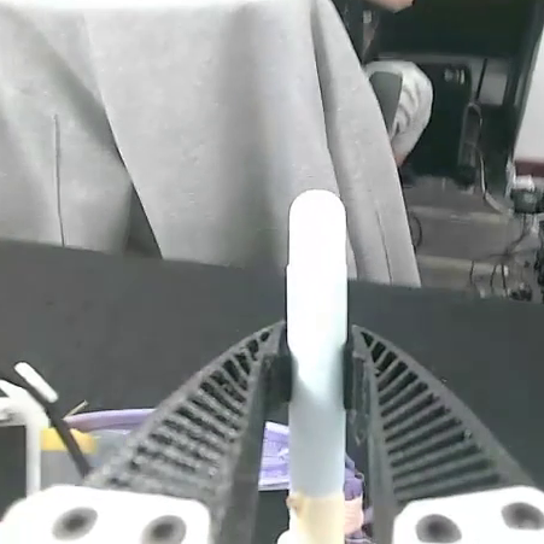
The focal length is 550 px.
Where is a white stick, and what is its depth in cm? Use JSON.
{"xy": [317, 267], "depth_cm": 12.9}
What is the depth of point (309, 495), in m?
0.137
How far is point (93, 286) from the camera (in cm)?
56.5
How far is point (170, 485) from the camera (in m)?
0.082
